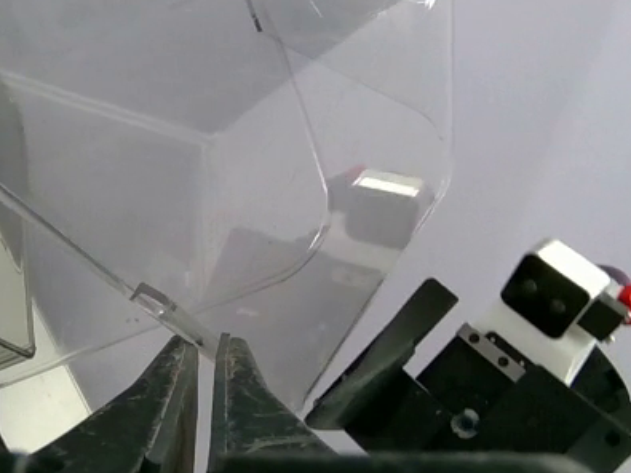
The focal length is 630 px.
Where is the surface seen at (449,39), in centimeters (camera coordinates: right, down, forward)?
(12.9, -19.3, 65.4)

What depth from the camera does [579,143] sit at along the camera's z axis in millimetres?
671

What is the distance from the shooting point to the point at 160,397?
0.320 ft

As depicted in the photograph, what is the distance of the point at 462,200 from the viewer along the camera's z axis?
678 millimetres

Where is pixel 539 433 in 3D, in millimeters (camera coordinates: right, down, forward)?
(111, 100, 326)

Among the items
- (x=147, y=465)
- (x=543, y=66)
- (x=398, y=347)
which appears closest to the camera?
(x=147, y=465)

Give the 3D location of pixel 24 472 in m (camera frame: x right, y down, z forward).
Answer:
(-0.018, 0.015, 0.036)

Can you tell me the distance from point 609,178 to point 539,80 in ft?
0.408

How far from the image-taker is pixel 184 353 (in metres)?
0.125

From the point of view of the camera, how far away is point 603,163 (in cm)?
67.8

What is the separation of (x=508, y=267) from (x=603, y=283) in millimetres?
345

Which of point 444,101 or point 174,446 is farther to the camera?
point 444,101

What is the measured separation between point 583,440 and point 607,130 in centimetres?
43.9

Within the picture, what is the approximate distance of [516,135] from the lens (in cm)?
66.6

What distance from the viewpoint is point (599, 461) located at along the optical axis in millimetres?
309

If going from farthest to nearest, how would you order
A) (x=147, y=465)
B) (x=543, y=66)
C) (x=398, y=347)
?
(x=543, y=66), (x=398, y=347), (x=147, y=465)

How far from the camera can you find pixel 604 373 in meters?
0.401

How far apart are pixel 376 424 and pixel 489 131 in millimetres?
396

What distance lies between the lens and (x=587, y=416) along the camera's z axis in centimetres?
32.3

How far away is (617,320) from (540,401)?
2.19 inches

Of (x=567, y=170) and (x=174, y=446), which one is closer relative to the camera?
(x=174, y=446)

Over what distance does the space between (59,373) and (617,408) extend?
0.493 m
